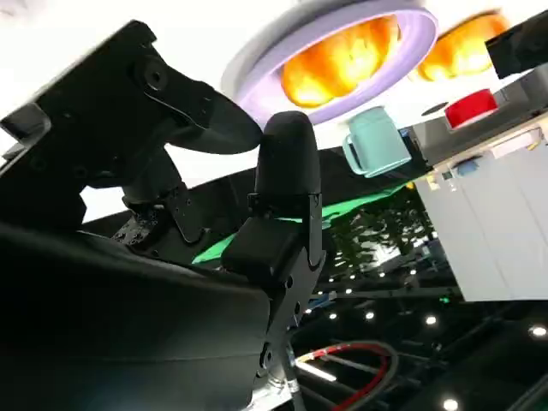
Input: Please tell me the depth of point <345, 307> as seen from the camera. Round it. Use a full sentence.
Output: In this image, the depth of point <345, 307> is roughly 554 cm.
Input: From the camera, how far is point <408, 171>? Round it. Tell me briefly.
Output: Judging by eye, point <408, 171> is 114 cm from the camera.
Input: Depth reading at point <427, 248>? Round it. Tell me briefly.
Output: The distance from the camera to point <427, 248> is 504 cm.
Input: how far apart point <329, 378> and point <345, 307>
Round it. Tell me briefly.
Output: Straight-line distance, point <329, 378> to point <345, 307>: 118 cm.
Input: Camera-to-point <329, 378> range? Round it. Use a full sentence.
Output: Relative to the camera, point <329, 378> sits at a depth of 473 cm.
